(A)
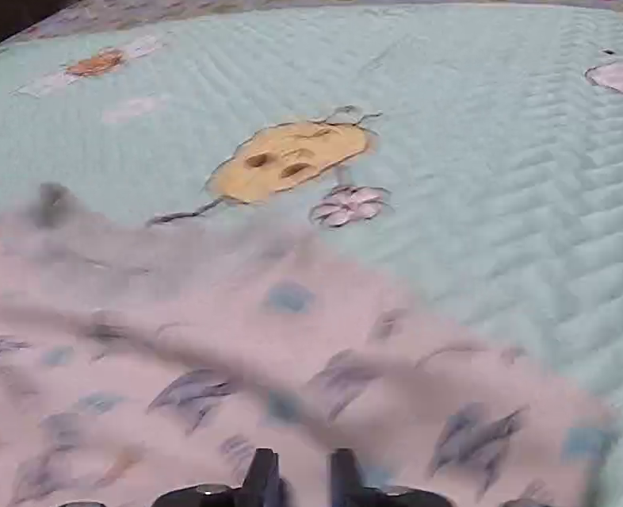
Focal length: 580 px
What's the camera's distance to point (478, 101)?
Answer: The distance between the lens and point (478, 101) is 36.0 cm.
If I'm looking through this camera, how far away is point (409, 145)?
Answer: In camera coordinates, point (409, 145) has a depth of 32.0 cm.
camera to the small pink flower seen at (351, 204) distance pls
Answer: From the lens, the small pink flower seen at (351, 204) is about 27.8 cm away.
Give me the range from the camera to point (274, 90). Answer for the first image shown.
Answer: Seen from the camera, point (274, 90) lies at a depth of 44.0 cm.
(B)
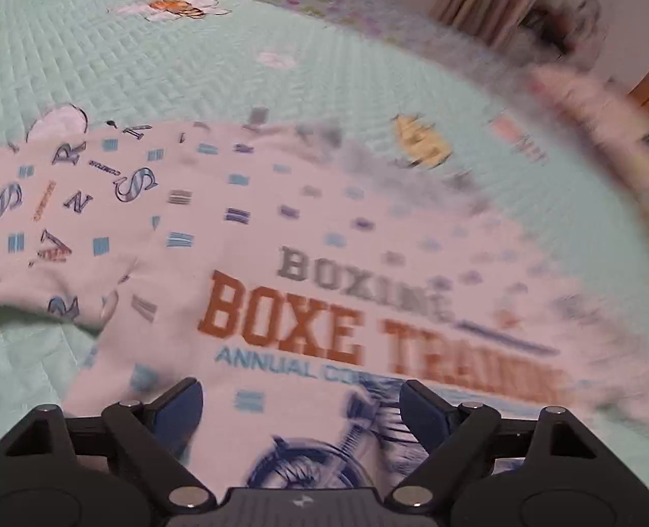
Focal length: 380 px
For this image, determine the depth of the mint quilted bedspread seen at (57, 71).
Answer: The camera's distance to the mint quilted bedspread seen at (57, 71) comes out to 26.4 cm.
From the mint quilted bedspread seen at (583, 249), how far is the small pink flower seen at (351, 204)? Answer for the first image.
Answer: The distance separating the mint quilted bedspread seen at (583, 249) and the small pink flower seen at (351, 204) is roughly 10.9 cm.
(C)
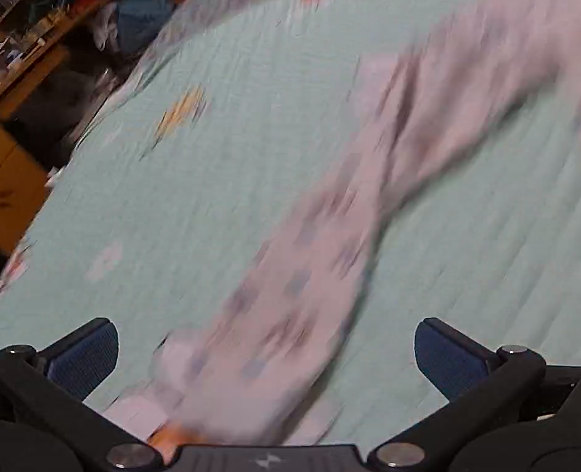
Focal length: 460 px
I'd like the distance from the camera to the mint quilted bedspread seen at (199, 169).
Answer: Seen from the camera, the mint quilted bedspread seen at (199, 169) lies at a depth of 37.3 cm.
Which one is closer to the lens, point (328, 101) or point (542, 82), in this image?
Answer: Looking at point (328, 101) and point (542, 82), what sits nearer the lens is point (542, 82).
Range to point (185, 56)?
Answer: From the lens, point (185, 56) is about 61.6 cm away.
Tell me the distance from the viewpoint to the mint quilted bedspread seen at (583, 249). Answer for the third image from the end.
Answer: Along the camera's viewing axis, the mint quilted bedspread seen at (583, 249) is 22.1 cm out.
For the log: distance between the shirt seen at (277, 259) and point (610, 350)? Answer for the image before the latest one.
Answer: From the shirt seen at (277, 259) to point (610, 350) it is 35.2 cm.
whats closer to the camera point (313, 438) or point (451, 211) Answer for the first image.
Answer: In the depth comparison of point (313, 438) and point (451, 211), the closer one is point (313, 438).
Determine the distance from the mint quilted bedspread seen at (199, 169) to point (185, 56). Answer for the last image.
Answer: Going straight from the mint quilted bedspread seen at (199, 169) to point (185, 56) covers 32.5 cm.
